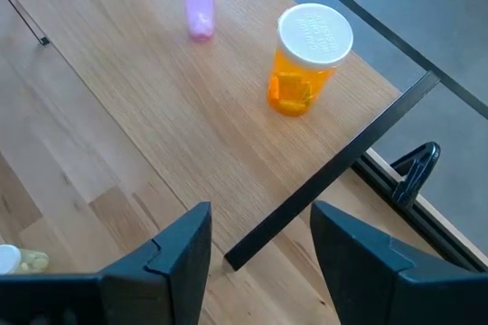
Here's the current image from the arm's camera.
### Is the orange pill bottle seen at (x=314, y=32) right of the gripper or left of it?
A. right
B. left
A

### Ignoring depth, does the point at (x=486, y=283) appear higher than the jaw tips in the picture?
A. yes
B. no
B

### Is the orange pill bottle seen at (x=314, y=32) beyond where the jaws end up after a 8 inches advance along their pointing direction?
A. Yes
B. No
B

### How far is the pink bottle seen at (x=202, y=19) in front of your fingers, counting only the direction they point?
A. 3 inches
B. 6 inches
B

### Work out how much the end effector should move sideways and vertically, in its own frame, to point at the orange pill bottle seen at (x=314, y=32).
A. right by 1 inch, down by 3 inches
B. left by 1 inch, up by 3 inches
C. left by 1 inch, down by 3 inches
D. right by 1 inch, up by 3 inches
D

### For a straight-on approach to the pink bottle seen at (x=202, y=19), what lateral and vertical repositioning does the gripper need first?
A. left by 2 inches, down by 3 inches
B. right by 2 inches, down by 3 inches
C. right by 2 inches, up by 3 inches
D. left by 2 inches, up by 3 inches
D

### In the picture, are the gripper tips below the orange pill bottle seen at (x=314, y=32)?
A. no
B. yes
B

